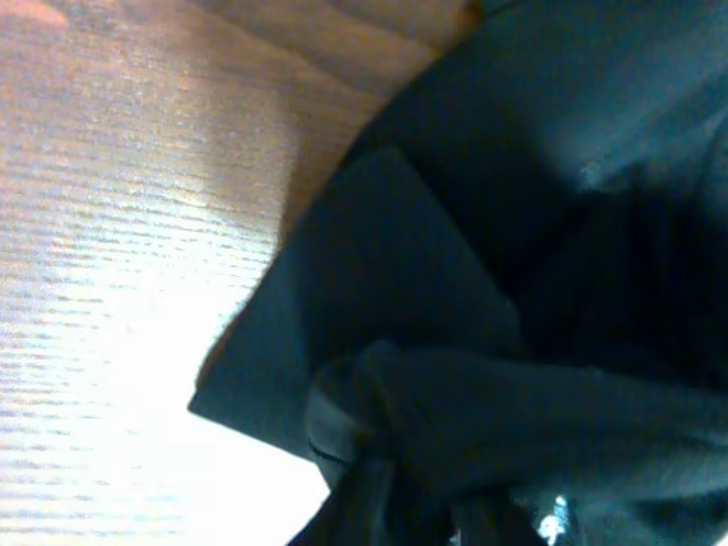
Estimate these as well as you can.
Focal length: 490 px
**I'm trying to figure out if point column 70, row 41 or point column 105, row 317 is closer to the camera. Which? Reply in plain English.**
Point column 70, row 41 is closest.

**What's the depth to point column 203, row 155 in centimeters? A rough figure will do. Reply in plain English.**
Somewhere near 16 cm.

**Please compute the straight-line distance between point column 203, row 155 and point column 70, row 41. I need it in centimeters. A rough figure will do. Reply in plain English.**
4 cm or so.

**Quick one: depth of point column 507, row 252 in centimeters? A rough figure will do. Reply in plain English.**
Looks like 18 cm.

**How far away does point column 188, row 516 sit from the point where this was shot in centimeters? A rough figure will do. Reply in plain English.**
19 cm.

